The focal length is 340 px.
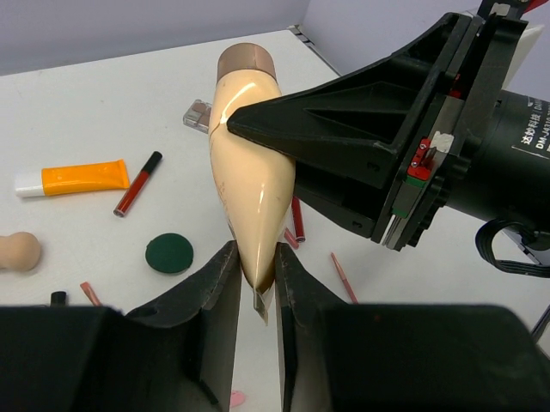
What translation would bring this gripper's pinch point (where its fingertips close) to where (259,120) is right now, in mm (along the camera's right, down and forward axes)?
(0, -57, 0)

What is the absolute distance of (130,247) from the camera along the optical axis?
0.375 meters

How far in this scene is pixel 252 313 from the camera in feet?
1.209

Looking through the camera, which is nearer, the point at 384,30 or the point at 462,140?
the point at 462,140

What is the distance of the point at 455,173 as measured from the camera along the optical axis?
0.119 meters

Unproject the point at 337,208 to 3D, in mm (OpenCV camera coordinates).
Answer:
(32, -1, 162)

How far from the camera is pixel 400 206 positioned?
5.45 inches

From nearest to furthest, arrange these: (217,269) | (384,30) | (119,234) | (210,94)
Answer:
(217,269) < (119,234) < (210,94) < (384,30)

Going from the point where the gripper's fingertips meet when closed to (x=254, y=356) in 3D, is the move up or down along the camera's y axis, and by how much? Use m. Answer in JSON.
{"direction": "down", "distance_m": 0.133}

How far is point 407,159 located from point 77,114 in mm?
475

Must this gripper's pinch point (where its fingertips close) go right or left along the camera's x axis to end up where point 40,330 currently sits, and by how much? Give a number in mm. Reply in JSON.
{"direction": "left", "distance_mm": 17}

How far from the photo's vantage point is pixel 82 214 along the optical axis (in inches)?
15.03

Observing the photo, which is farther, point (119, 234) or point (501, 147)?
point (119, 234)

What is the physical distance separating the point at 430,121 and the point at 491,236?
55 mm

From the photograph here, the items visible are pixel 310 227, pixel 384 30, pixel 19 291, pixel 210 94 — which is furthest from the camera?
pixel 384 30

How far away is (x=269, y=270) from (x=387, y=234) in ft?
0.238

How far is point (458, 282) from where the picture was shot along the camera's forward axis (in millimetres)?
463

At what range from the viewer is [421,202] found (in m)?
0.132

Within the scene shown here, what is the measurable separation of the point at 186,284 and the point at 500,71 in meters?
0.140

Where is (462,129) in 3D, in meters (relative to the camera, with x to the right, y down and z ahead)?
(0.067, -0.029, 0.117)

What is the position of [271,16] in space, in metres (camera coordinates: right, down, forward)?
(-0.001, -0.415, 0.710)

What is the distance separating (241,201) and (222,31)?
2.100 ft

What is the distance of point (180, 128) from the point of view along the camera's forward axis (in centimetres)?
49.2

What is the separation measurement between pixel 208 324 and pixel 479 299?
49.9 cm

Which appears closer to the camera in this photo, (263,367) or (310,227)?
(263,367)

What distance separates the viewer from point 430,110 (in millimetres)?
135

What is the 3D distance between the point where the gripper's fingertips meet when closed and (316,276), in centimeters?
27.8
